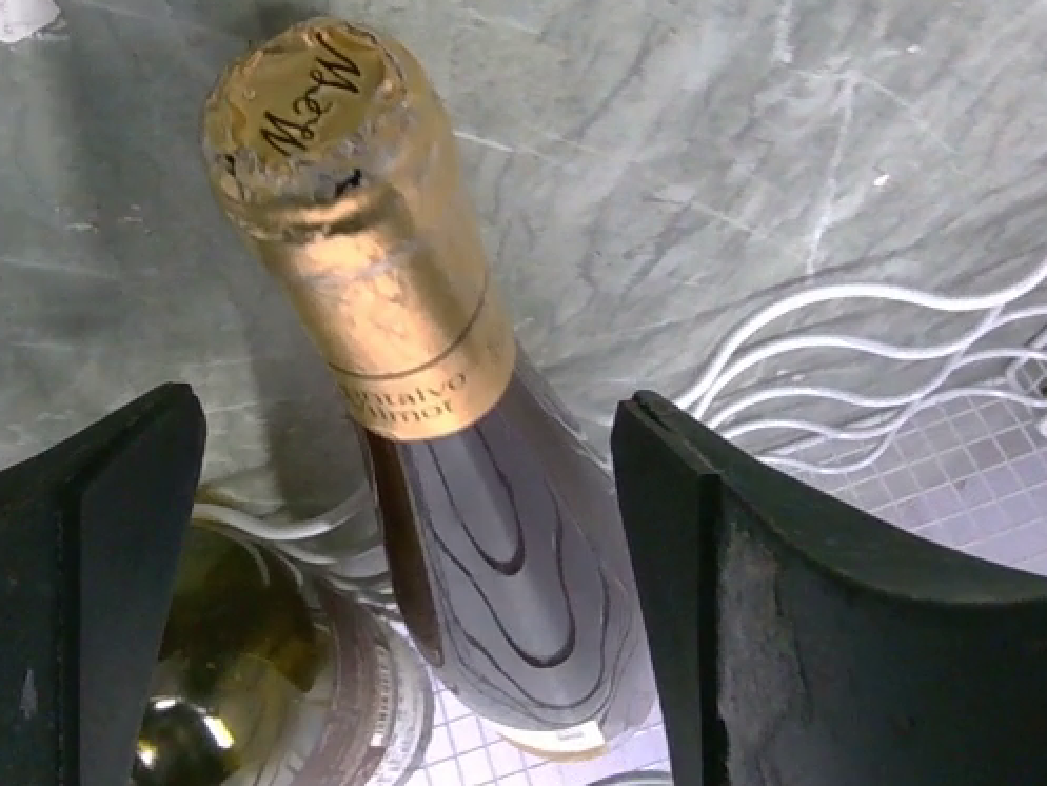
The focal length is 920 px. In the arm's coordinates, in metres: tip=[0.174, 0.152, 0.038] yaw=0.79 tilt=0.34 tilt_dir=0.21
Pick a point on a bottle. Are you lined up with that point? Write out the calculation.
Bottle: at (329, 144)
Where the gripper would land: (407, 403)
Offset right in the image ≈ -0.005 m
Offset up in the image ≈ 0.062 m
Image right, in the arm's axes = (cos(yaw), sin(yaw)) = (cos(0.79), sin(0.79)) = (0.704, 0.710)
Image up, in the arm's axes = (-sin(yaw), cos(yaw)) = (-0.710, 0.704)
Move = offset right * image right + offset up * image up = -0.005 * (0.704, 0.710) + 0.062 * (-0.710, 0.704) = (-0.048, 0.040) m
Target = tip + move = (0.174, 0.152) + (-0.048, 0.040) = (0.126, 0.192) m
Length of the move = sqrt((-0.048)^2 + 0.040^2) = 0.062 m
Lined up (within 0.02 m)? 0.062 >= 0.02, so no
